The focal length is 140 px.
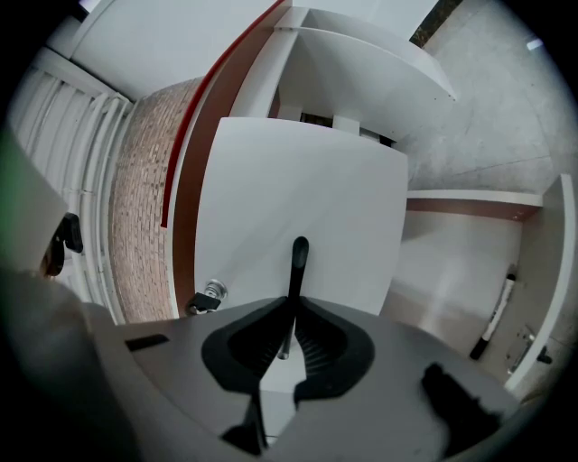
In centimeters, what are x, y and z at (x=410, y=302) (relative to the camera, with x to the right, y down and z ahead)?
(27.2, 16.6, 23.4)

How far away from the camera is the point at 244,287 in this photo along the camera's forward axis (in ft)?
0.37

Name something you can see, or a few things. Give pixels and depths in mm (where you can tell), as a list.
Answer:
- pen [496, 311]
- key lock [209, 293]: 107 mm
- thin black drawer handle [297, 266]

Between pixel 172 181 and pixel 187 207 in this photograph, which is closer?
pixel 172 181

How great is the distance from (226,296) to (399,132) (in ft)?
3.25

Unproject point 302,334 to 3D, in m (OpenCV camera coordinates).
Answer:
(0.007, 0.082, 0.092)

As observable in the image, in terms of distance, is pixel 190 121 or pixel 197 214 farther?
pixel 197 214

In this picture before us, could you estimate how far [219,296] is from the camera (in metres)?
0.11

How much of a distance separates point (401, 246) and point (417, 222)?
6.5cm

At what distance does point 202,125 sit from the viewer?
0.511ft

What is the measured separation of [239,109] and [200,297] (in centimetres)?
32.0

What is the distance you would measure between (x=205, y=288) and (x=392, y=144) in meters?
1.11

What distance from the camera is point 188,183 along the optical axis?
0.545 feet

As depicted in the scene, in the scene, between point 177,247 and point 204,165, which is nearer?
point 177,247

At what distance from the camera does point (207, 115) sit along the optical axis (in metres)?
0.15

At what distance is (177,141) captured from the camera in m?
0.14

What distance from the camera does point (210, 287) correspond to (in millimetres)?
109

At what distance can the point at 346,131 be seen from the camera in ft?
1.92
